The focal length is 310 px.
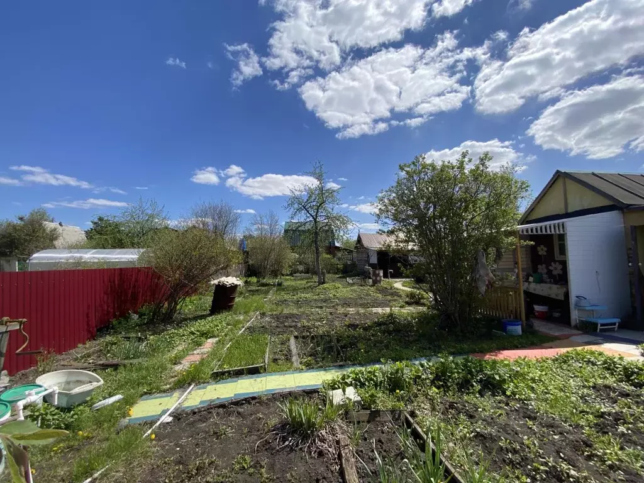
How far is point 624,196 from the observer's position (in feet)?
25.0

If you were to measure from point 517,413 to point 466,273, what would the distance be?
385cm

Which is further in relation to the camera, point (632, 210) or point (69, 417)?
point (632, 210)

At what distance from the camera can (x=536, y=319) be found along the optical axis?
7.95m

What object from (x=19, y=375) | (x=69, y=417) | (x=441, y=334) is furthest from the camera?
(x=441, y=334)

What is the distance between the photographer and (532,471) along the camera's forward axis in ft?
7.59

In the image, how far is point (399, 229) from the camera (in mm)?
7152

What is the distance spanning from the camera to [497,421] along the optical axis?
9.66 feet

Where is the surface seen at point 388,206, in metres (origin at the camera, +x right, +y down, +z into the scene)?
(1.57, -0.82, 7.17)

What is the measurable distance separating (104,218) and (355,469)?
30199mm

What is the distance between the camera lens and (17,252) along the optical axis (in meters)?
23.9

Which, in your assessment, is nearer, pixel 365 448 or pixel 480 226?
pixel 365 448

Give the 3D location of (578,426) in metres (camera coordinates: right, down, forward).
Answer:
(2.43, 1.75, 2.90)

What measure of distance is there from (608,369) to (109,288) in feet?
31.7

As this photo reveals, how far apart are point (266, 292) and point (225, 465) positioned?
515 inches

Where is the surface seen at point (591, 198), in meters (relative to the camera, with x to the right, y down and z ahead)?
(7.07, -1.13, 8.02)

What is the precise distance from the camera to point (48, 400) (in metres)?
3.41

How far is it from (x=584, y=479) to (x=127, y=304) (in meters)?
9.28

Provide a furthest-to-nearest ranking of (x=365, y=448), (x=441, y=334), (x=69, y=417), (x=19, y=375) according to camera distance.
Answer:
(x=441, y=334) > (x=19, y=375) > (x=69, y=417) > (x=365, y=448)

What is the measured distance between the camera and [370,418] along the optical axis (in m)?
3.08

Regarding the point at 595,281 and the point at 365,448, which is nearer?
the point at 365,448

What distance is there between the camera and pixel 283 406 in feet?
10.4

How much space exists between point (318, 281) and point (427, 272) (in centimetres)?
1205
